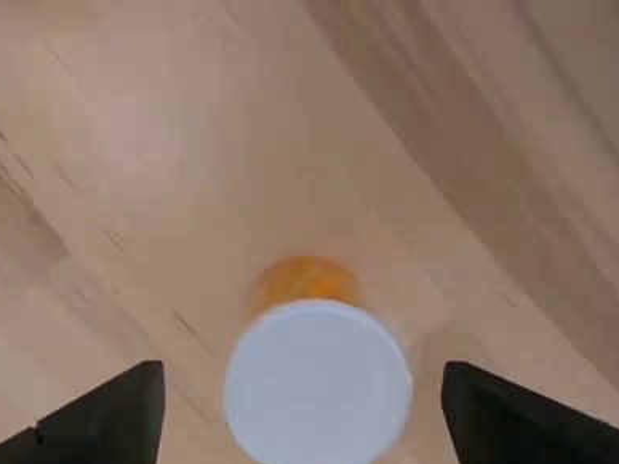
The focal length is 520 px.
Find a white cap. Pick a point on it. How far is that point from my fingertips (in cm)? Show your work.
Where the fingertips would meet: pixel (311, 380), depth ~ 10.9 cm
White cap: pixel (319, 389), depth ~ 12.3 cm
Ahead = object depth - fingertip depth = 12.3 - 10.9 = 1.4 cm
Right of the fingertips ~ 0.3 cm
Down from the fingertips ~ 0.5 cm
Total distance = sqrt(ahead**2 + right**2 + down**2) = sqrt(1.4**2 + 0.3**2 + 0.5**2) = 1.5 cm
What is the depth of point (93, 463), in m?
0.071
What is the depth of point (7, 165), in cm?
17.7
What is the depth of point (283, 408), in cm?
12.5
